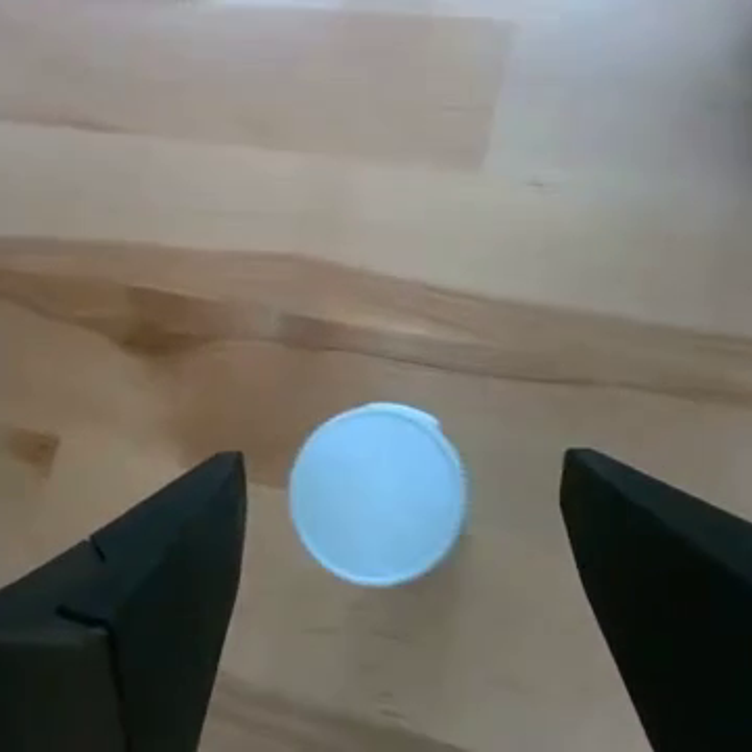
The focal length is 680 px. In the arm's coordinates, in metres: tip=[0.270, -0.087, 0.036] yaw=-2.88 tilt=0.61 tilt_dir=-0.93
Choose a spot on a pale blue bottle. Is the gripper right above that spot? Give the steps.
Pale blue bottle: pixel (379, 496)
Where the gripper would land: (421, 486)
Error right in the image ≈ -0.004 m
Error up in the image ≈ -0.001 m
Image right, in the arm's axes = (cos(yaw), sin(yaw)) = (cos(-2.88), sin(-2.88)) = (-0.966, -0.259)
Image up, in the arm's axes = (-sin(yaw), cos(yaw)) = (0.259, -0.966)
Move = error right × image right + error up × image up = -0.004 × (-0.966, -0.259) + (-0.001) × (0.259, -0.966) = (0.004, 0.002) m
New position = tip + move = (0.270, -0.087) + (0.004, 0.002) = (0.274, -0.085) m
Length of the move = √(0.004² + 0.002²) = 0.004 m
Lined up (within 0.02 m)? 0.004 < 0.02, so yes
